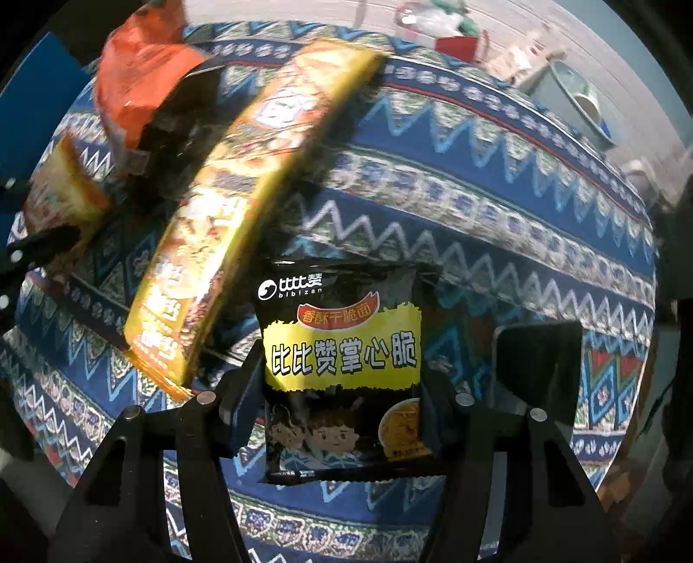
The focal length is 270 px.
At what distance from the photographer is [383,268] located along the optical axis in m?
0.100

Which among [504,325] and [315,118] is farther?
[504,325]

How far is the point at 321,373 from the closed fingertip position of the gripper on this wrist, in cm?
3.9

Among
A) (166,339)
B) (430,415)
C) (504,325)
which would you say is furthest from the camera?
(504,325)

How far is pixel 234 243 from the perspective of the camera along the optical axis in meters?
0.100

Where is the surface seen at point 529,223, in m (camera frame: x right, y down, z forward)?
(0.119, -0.035, 0.130)

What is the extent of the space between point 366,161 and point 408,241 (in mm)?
49

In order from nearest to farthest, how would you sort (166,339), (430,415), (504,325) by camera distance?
(430,415) → (166,339) → (504,325)

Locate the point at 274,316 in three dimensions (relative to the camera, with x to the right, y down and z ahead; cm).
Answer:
(-2.5, 1.4, 10.5)

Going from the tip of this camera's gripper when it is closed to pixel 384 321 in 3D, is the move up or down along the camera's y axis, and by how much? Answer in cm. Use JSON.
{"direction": "up", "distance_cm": 2.2}

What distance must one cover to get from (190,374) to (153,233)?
0.088 metres

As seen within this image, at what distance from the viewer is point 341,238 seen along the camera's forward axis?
0.133m

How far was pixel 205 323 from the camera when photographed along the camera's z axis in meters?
0.102

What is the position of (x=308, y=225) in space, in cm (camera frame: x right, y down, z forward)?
(-1.4, -2.8, 13.3)

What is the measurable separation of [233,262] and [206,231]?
18mm

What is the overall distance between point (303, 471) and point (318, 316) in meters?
0.061

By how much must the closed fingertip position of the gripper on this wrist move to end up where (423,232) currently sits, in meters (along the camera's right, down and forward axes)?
(0.045, -0.062, 0.003)

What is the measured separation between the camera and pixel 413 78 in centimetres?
12.5

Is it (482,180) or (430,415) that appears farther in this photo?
(482,180)

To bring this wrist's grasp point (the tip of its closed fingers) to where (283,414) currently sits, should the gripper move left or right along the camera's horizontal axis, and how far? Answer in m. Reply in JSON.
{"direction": "left", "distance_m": 0.020}

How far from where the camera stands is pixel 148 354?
0.319 ft

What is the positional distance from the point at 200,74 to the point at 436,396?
15.6cm

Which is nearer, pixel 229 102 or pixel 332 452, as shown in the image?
pixel 332 452

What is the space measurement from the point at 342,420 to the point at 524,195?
15.9 centimetres

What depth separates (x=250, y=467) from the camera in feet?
0.366

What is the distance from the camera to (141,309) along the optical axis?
99 millimetres

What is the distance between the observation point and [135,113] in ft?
0.261
